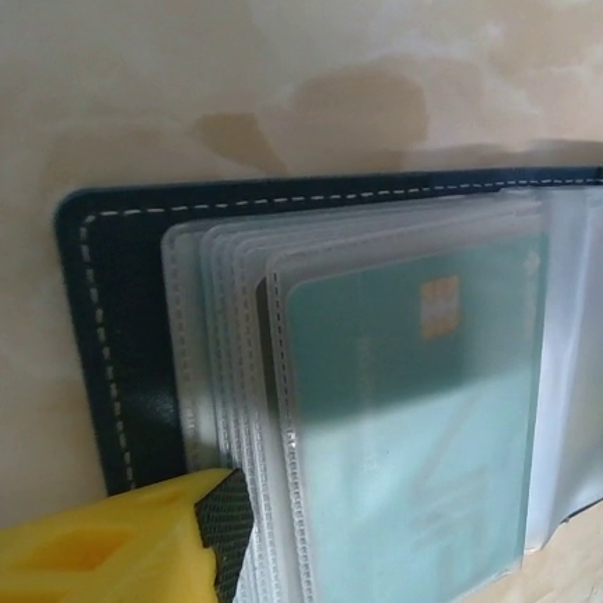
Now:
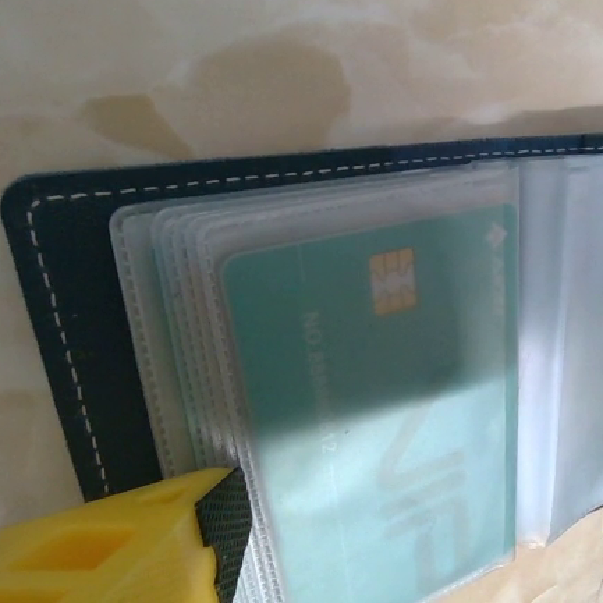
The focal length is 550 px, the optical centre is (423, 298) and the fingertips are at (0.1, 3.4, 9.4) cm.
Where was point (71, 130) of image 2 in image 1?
[183, 143]
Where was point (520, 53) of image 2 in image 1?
[575, 93]
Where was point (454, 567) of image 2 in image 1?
[470, 575]
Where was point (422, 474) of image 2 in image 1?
[450, 488]
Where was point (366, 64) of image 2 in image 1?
[445, 96]
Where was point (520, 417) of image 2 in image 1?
[535, 432]
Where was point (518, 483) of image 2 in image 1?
[529, 495]
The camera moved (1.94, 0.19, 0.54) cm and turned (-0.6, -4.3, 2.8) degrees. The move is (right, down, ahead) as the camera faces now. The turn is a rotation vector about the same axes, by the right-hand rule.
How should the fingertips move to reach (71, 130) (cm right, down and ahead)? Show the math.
Same point in image 1: (183, 143)
Lens distortion: small
Without the rotation = (183, 143) rotated by (0.6, 4.3, -2.8) degrees = (223, 152)
Parallax in x = 223 - 71 = 152 px
Pixels from centre = 223 - 423 = -200 px
Depth = (focal length × move right - pixels from centre × move ahead) / parallax = (550 × 1.94 - (-200) × 0.54) / 152 = (1067 - (-108)) / 152 = 1175 / 152 = 7.7 cm
Right of the camera = (x - centre x) × depth / focal length = (71 - 423) × 7.7 / 550 = -4.9 cm
Down from the camera = (y - centre y) × depth / focal length = (130 - 298) × 7.7 / 550 = -2.4 cm
From the fingertips = (right, down, depth) - fingertips = (-4.9, -2.4, 7.7) - (0.1, 3.4, 9.4) = (-5.0, -5.8, -1.7) cm
Between the fingers? no
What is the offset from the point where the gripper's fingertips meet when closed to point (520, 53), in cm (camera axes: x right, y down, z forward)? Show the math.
Same point in image 1: (575, 93)
Lens distortion: small
Without the rotation = (575, 93) rotated by (0.6, 4.3, -2.8) degrees = (610, 73)
Parallax in x = 610 - 520 = 90 px
Pixels from centre = 610 - 423 = 187 px
Depth = (focal length × move right - pixels from centre × move ahead) / parallax = (550 × 1.94 - 187 × 0.54) / 90 = (1067 - 100.98) / 90 = 966.02 / 90 = 10.7 cm
Right of the camera = (x - centre x) × depth / focal length = (520 - 423) × 10.7 / 550 = 1.9 cm
Down from the camera = (y - centre y) × depth / focal length = (53 - 298) × 10.7 / 550 = -4.8 cm
From the fingertips = (right, down, depth) - fingertips = (1.9, -4.8, 10.7) - (0.1, 3.4, 9.4) = (1.8, -8.2, 1.3) cm
Between the fingers? no
